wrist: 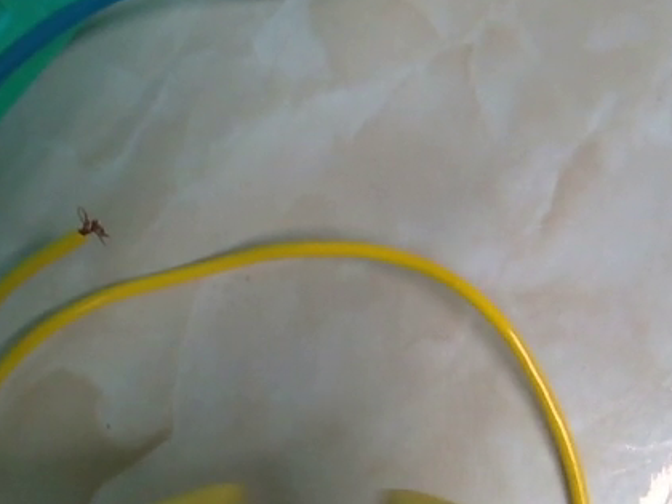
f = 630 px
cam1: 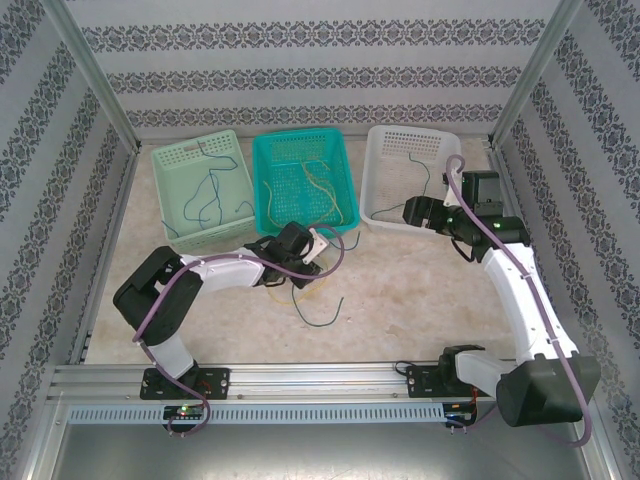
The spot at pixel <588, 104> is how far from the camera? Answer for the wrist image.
5.0 inches.
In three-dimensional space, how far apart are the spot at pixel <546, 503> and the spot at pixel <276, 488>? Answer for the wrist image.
1.9 inches.
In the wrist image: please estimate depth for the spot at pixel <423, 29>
5.1 inches.
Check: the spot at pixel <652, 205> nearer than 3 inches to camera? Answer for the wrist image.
No.
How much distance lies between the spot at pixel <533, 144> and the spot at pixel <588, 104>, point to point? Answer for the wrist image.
0.5 inches.
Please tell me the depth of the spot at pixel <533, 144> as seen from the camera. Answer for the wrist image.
4.9 inches.
